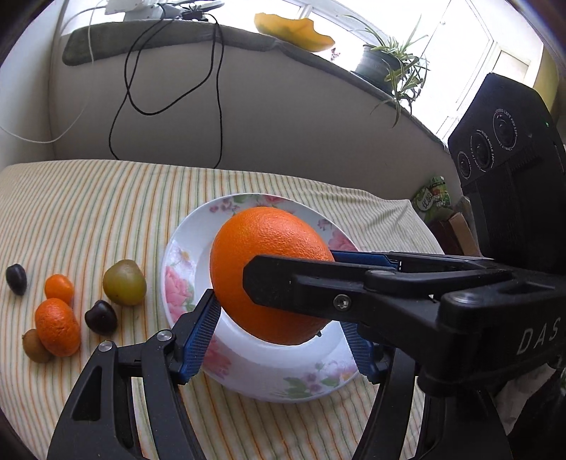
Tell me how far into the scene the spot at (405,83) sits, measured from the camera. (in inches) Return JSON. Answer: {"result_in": 11.6}
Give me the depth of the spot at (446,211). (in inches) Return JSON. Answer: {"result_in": 26.1}
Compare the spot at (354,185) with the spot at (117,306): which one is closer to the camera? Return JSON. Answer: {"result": "spot at (117,306)"}
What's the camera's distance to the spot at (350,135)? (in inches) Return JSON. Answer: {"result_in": 18.9}
